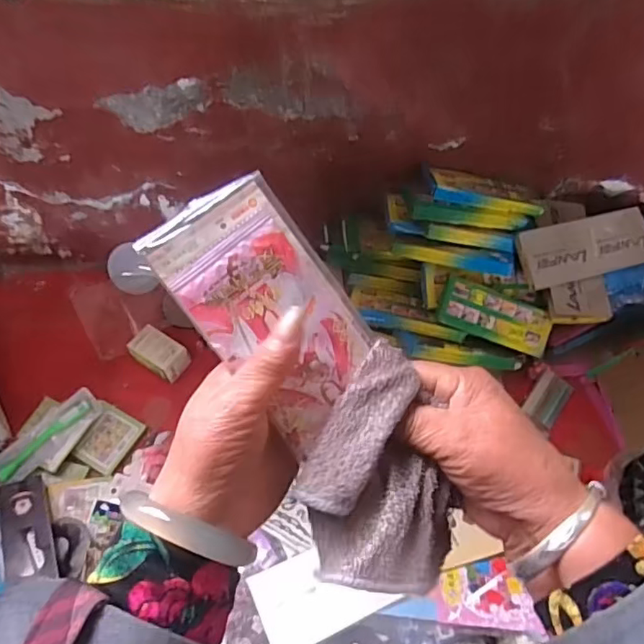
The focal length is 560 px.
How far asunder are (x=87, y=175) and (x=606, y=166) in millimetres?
809

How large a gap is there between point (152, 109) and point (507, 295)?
1.916 ft

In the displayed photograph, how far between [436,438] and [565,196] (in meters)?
0.80

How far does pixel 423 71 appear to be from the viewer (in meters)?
0.73

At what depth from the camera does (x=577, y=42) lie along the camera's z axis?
0.71m

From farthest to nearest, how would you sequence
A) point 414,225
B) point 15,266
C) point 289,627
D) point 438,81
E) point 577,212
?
point 15,266
point 577,212
point 414,225
point 438,81
point 289,627

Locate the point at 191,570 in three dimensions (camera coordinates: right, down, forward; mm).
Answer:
(-62, 118, 267)

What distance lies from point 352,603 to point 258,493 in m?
0.46

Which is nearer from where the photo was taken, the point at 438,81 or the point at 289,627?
the point at 289,627

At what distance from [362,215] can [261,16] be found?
0.37 m

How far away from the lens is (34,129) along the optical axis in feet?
2.56

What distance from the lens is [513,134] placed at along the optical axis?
0.83m

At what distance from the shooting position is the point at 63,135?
79.2 centimetres

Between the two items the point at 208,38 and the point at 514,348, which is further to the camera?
the point at 514,348

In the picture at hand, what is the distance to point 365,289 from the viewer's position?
905 mm

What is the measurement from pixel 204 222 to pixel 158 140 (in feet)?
1.91

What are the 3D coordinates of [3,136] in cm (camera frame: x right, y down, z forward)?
(-44.4, -25.9, 78.4)

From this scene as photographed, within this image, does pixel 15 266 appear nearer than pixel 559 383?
No

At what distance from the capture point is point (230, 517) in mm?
282

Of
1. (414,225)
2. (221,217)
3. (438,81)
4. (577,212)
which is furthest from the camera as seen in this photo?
(577,212)

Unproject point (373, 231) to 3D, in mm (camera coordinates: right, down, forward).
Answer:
(85, -150, 932)

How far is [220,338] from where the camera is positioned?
297 millimetres

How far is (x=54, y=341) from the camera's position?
0.97 metres
